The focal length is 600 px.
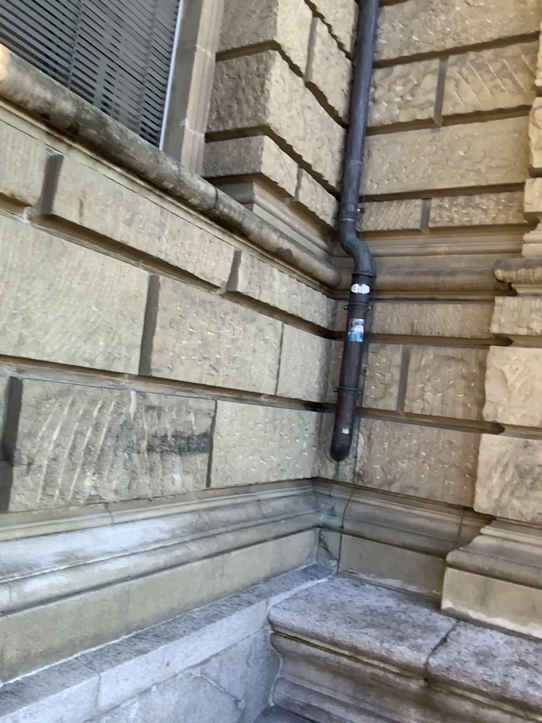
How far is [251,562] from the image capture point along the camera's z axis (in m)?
3.16

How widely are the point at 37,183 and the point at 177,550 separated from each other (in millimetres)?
1616

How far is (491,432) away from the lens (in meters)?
3.47

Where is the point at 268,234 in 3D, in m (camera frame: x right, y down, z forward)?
(-0.01, -0.67, 3.35)

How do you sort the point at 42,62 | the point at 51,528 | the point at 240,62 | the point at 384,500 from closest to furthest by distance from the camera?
the point at 51,528 < the point at 42,62 < the point at 240,62 < the point at 384,500

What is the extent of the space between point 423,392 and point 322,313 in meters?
0.83

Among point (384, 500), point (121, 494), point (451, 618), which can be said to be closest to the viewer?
point (121, 494)

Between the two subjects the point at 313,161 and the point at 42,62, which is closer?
the point at 42,62

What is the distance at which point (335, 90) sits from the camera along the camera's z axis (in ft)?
13.3

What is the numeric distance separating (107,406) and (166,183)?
972 millimetres

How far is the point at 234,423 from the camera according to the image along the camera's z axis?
3.13 metres

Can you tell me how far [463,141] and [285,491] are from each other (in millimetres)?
2588

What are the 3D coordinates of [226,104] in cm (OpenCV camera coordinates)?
(-26, -149, 357)

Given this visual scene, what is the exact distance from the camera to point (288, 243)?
3.62 meters

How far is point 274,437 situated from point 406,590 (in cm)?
121

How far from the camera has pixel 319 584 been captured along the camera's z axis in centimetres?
344

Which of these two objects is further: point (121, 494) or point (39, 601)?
point (121, 494)

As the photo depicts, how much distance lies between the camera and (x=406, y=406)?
3.88 metres

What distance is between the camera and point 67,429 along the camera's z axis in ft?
7.05

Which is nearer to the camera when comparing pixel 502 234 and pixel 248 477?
pixel 248 477

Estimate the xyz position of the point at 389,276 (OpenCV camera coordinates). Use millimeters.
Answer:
(814, -523, 4066)

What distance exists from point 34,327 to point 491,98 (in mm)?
3364

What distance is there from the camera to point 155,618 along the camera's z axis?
8.18 feet
